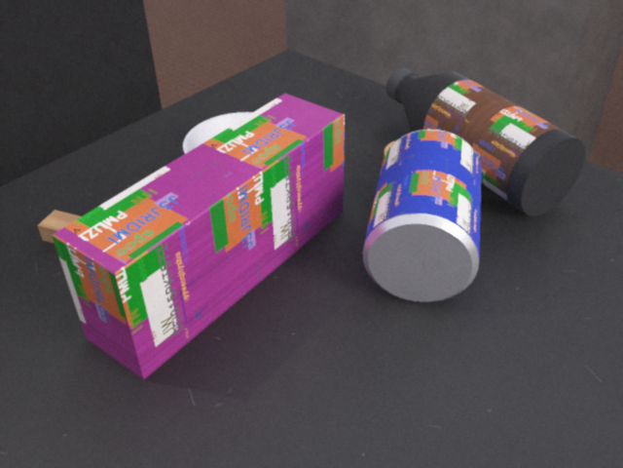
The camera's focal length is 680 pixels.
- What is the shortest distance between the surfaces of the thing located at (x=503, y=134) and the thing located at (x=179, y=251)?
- 9.7 cm
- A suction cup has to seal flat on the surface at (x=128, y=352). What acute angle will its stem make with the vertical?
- 90°
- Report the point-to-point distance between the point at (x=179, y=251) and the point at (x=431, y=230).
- 15.2 cm
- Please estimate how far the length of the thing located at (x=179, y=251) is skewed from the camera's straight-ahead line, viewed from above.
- 38°
